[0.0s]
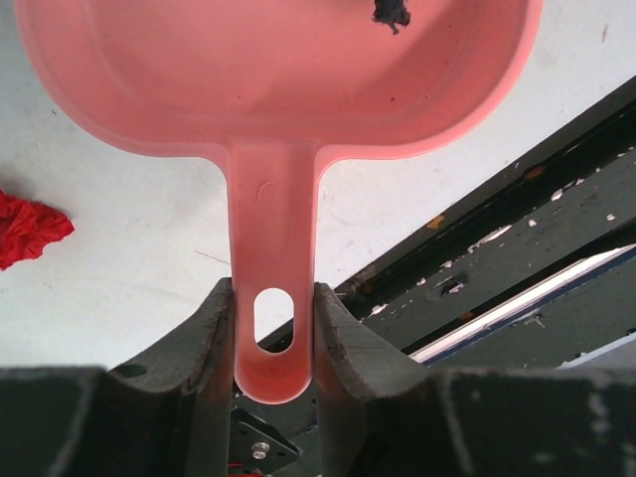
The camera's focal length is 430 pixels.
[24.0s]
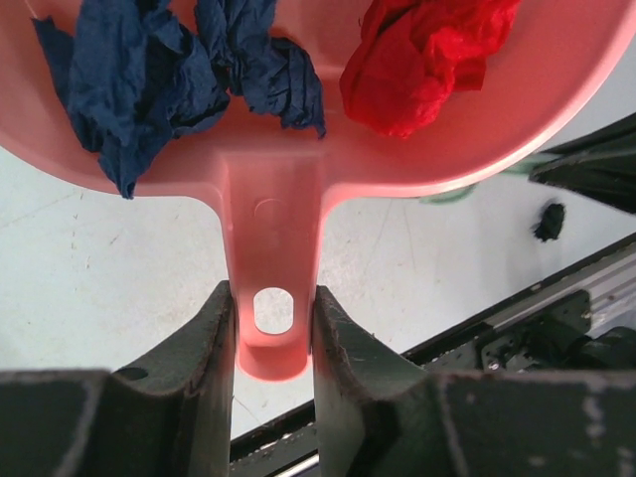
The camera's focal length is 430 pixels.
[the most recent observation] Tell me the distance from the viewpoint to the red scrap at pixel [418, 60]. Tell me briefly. 3.7 inches from the camera.
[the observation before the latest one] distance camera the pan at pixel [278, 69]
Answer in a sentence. I'd estimate 4.9 inches.
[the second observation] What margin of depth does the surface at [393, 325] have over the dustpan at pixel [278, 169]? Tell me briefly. Close to 16.6 inches.
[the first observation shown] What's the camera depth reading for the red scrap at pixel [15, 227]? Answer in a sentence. The camera is 7.6 inches from the red scrap at pixel [15, 227].
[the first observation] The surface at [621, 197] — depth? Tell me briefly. About 8.7 inches from the camera.
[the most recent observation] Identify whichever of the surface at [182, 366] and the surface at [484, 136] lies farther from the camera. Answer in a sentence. The surface at [484, 136] is the farther one.
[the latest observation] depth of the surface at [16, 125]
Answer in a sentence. The surface at [16, 125] sits about 3.4 inches away.
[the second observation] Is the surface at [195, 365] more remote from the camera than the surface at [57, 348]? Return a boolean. False
